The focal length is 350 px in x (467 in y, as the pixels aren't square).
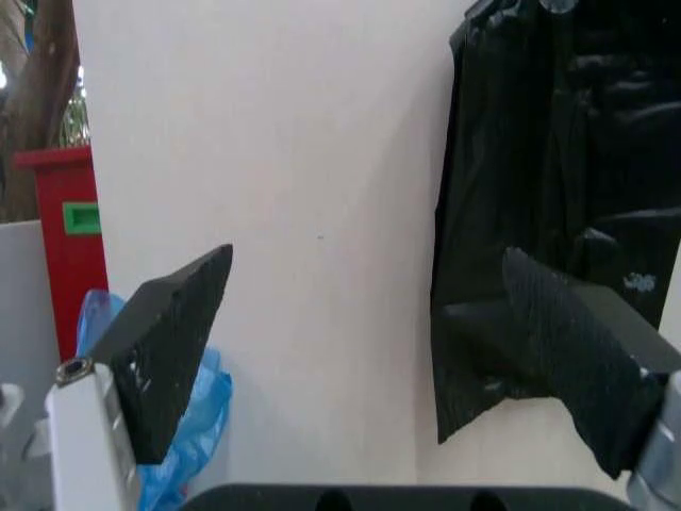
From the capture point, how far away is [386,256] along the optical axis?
0.471 m

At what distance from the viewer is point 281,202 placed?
1.461 ft

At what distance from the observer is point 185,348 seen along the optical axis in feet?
0.306

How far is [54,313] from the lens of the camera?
0.577m

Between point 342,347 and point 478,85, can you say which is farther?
point 342,347

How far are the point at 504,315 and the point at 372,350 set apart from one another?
0.179 metres

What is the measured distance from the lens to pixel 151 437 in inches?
3.11

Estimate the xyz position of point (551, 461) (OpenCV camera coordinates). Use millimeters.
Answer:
(346, 247, 553)

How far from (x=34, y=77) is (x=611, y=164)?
1005 millimetres

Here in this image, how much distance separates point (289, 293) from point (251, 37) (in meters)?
0.242

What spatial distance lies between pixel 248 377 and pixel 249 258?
0.127 meters

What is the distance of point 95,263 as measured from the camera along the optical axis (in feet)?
1.876

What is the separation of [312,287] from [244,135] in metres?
0.171

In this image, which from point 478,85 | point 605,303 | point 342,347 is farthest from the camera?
point 342,347

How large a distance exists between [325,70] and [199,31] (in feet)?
0.493

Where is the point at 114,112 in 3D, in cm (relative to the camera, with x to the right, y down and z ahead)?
(-26.5, -13.0, 40.6)

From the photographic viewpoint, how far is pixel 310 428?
1.644ft

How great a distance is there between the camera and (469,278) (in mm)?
424

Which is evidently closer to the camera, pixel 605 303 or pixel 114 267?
pixel 605 303

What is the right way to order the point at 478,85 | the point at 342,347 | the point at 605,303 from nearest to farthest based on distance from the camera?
1. the point at 605,303
2. the point at 478,85
3. the point at 342,347

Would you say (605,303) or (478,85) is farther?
(478,85)

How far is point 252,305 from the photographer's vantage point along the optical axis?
1.521 feet

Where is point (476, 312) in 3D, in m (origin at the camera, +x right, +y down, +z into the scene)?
(0.175, 0.052, 0.435)
